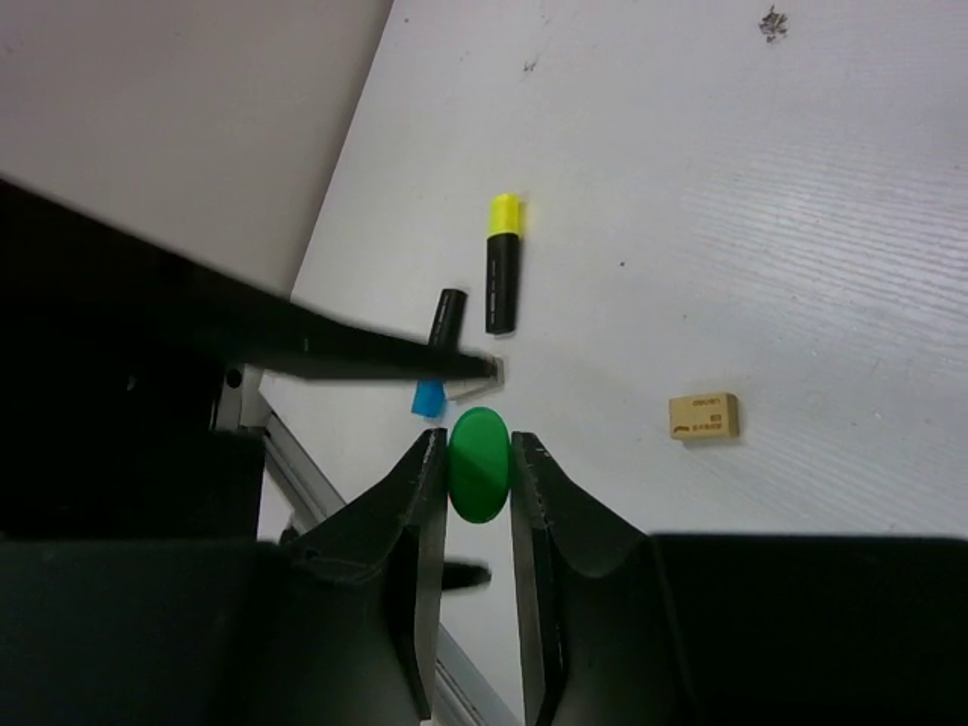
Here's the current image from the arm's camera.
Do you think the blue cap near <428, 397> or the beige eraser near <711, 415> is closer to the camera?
That would be the beige eraser.
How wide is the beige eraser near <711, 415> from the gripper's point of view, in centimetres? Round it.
About 2 centimetres across.
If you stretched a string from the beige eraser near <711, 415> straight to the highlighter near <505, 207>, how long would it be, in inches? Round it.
Just about 9 inches.
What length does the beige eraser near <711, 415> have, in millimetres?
Estimated 33 millimetres.
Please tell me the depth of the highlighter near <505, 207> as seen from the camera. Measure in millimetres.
Depth: 443 millimetres.
